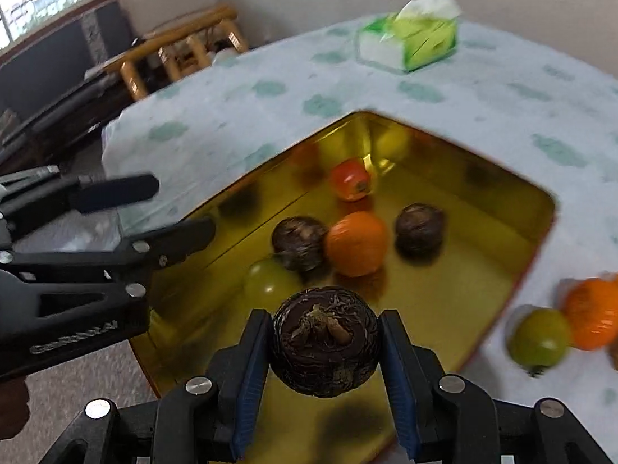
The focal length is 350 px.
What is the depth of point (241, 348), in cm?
9.1
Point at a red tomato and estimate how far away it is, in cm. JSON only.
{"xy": [351, 180], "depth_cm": 24.9}
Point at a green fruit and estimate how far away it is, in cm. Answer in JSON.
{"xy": [270, 282], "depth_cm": 19.1}
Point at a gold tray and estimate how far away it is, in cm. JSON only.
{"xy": [539, 209], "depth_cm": 19.2}
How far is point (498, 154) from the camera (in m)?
0.286
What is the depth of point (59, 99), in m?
1.405
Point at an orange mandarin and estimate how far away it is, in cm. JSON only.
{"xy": [357, 243], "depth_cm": 19.7}
